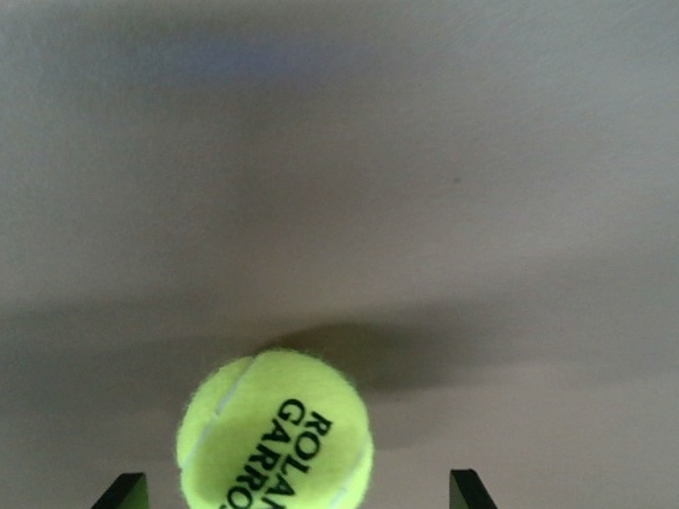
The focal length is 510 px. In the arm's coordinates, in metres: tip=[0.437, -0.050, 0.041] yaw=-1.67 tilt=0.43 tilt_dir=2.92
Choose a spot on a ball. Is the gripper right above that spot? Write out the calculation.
Ball: at (275, 450)
Where the gripper would land: (299, 481)
Error right in the picture ≈ -0.007 m
Error up in the picture ≈ 0.012 m
Picture right, in the arm's axes = (cos(yaw), sin(yaw)) = (cos(-1.67), sin(-1.67)) = (-0.099, -0.995)
Picture up, in the arm's axes = (-sin(yaw), cos(yaw)) = (0.995, -0.099)
Move = error right · picture right + error up · picture up = -0.007 · (-0.099, -0.995) + 0.012 · (0.995, -0.099) = (0.013, 0.006) m
Goal = tip + move = (0.437, -0.050) + (0.013, 0.006) = (0.450, -0.044) m
Length of the move = √(0.013² + 0.006²) = 0.014 m
Lined up (within 0.02 m)? 0.014 < 0.02, so yes
